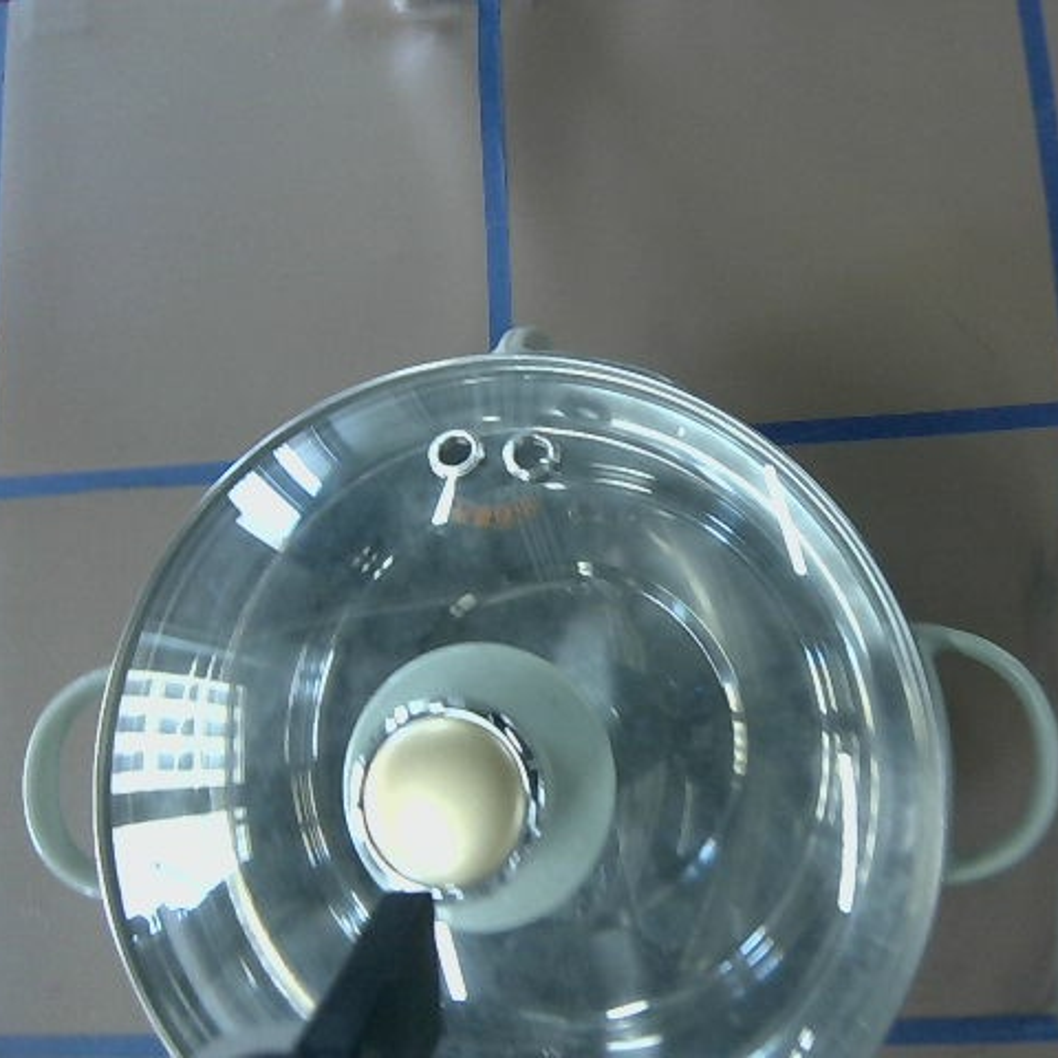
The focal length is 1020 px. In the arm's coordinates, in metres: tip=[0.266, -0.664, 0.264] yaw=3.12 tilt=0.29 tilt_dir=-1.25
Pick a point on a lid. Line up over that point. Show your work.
Lid: pixel (699, 825)
Where the gripper would land: (759, 799)
Error right in the image ≈ -0.022 m
Error up in the image ≈ -0.009 m
Image right, in the arm's axes = (cos(yaw), sin(yaw)) = (cos(3.12), sin(3.12)) = (-1.000, 0.022)
Image up, in the arm's axes = (-sin(yaw), cos(yaw)) = (-0.022, -1.000)
Move = error right · image right + error up · image up = -0.022 · (-1.000, 0.022) + (-0.009) · (-0.022, -1.000) = (0.022, 0.009) m
New position = tip + move = (0.266, -0.664) + (0.022, 0.009) = (0.288, -0.655) m
Length of the move = √(0.022² + 0.009²) = 0.024 m
Already lined up (within 0.02 m)? 0.024 ≥ 0.02, so no
